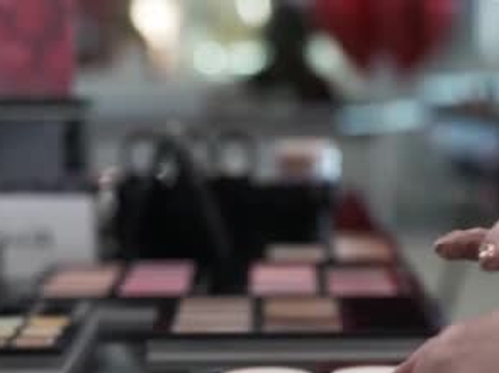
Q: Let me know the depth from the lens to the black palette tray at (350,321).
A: 104 centimetres
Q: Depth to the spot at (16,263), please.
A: 132 centimetres
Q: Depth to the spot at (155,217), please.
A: 142 centimetres
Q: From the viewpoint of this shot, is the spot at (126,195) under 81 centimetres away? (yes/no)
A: No
